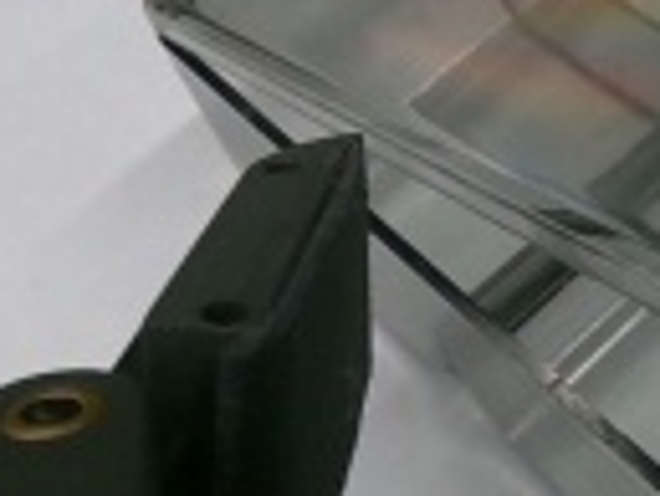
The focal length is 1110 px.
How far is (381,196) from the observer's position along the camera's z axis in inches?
7.97

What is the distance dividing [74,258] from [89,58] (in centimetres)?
5.0

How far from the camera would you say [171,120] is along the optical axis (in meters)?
0.228

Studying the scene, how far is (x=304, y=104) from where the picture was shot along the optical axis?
0.160m

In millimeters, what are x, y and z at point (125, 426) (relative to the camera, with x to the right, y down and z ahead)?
(-12, 11, 74)

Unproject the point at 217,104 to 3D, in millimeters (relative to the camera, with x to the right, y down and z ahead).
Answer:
(-16, -22, 172)

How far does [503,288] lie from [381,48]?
0.054 metres

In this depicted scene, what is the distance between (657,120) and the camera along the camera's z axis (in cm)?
18.6

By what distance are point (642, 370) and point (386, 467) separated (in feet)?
0.140

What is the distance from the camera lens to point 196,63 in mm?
171

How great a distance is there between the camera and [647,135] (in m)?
0.187

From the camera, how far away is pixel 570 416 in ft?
0.410

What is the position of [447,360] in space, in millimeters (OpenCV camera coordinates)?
(19, 17, 172)

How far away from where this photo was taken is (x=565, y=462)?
149mm

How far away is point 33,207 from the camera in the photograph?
22.5 centimetres
